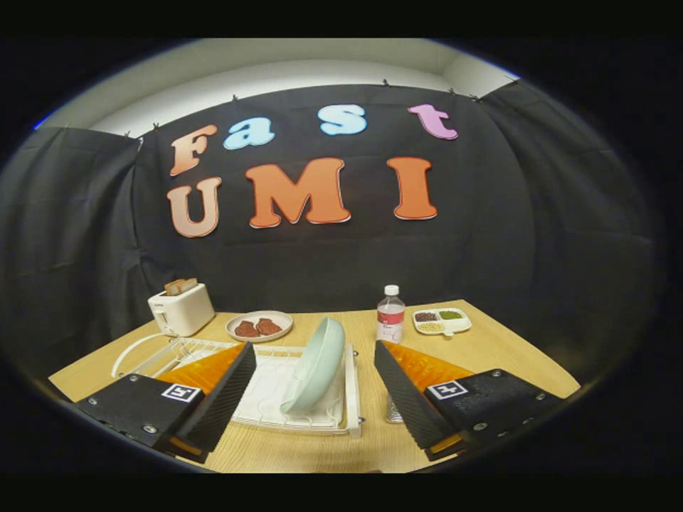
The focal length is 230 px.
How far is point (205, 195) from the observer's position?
74.0cm

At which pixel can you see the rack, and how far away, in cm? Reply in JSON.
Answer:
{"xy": [352, 403], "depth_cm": 20.4}

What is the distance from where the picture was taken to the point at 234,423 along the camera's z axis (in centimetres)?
23.6

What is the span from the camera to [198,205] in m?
0.75

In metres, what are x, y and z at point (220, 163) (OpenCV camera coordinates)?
(-0.433, -0.404, 0.721)

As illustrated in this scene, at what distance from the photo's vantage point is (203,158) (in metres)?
0.72

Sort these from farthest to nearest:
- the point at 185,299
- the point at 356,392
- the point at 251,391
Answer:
the point at 185,299 > the point at 251,391 > the point at 356,392

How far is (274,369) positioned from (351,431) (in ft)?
0.92

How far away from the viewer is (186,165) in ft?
2.37

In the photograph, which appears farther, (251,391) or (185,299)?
(185,299)

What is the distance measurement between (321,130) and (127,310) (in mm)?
1190

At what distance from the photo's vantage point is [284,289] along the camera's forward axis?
0.78 metres

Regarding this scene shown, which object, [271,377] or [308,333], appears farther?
[308,333]

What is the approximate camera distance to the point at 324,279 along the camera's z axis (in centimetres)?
76.6

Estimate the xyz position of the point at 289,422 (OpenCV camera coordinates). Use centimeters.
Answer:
(-6.5, 28.3, 25.3)

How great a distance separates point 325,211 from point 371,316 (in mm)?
404

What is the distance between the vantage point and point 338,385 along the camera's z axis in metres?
0.36

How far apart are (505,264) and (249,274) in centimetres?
95.7
